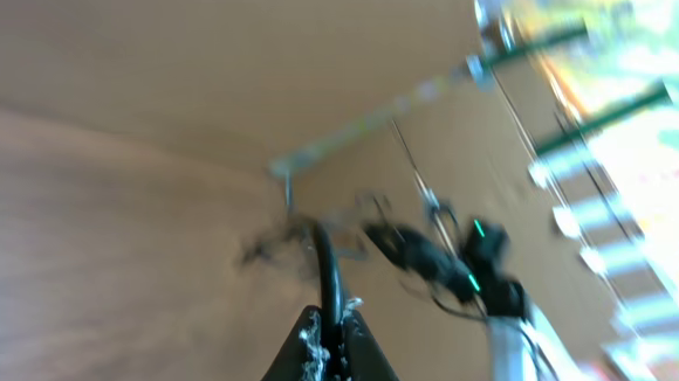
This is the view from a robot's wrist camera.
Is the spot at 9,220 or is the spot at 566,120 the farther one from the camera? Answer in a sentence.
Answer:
It would be the spot at 566,120.
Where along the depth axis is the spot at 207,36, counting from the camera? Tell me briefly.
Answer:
Depth: 64.7 cm.
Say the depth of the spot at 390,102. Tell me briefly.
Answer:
116.2 cm.
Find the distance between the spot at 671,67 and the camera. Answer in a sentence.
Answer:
I'd estimate 92.6 cm.
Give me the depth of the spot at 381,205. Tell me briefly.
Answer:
Roughly 116.2 cm from the viewpoint.
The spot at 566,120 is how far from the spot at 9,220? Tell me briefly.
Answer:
118.5 cm or so.
